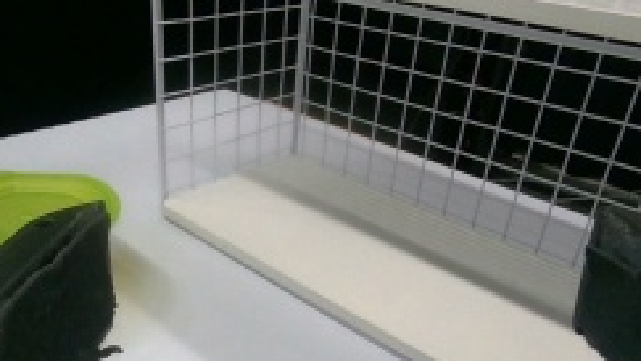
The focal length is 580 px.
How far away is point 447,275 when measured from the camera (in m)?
0.385

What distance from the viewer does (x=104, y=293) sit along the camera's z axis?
0.284ft

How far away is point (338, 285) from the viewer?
1.190 feet

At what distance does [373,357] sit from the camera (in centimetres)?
32.6

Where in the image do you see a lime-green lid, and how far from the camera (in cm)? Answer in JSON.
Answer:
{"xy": [11, 209], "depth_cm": 32.4}

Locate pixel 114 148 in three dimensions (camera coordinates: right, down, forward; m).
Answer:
(-0.204, -0.031, 0.557)

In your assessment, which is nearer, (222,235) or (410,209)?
(222,235)

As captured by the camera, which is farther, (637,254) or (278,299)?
(278,299)

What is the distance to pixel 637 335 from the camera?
80mm

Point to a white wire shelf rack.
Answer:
(520, 51)

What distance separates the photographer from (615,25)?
0.220m

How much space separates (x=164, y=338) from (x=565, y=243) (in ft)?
1.039

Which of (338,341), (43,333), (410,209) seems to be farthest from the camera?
(410,209)

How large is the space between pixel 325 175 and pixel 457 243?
14.0 centimetres

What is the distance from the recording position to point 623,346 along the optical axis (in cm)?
8.3

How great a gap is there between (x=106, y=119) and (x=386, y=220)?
1.156ft

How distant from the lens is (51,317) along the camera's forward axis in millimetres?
70

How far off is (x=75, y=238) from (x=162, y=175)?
0.375m

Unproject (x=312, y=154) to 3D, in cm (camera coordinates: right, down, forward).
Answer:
(-0.9, -2.6, 58.5)
